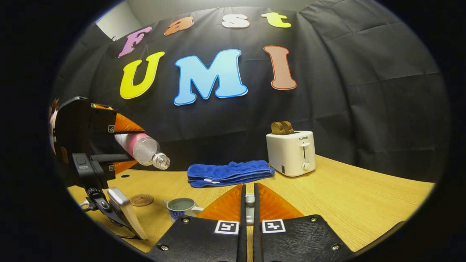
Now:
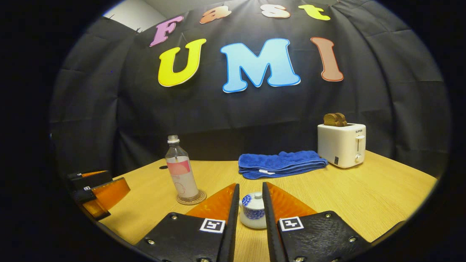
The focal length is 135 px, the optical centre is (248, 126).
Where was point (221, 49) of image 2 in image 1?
[176, 62]
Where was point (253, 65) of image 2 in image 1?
[203, 77]
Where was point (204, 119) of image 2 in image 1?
[157, 131]
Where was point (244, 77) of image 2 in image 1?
[193, 90]
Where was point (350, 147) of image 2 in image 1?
[295, 155]
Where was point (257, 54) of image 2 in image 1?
[207, 67]
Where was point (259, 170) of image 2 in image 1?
[204, 179]
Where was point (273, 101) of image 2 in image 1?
[221, 112]
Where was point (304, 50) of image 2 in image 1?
[255, 60]
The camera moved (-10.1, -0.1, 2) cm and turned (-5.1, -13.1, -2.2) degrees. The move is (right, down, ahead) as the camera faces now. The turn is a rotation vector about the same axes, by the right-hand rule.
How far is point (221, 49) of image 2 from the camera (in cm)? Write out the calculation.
Same point in image 1: (176, 62)
Lens distortion: too large to triangulate
Depth ≈ 64.7 cm
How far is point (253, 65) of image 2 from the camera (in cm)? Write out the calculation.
Same point in image 1: (203, 77)
Lens distortion: too large to triangulate
Depth ≈ 62.4 cm
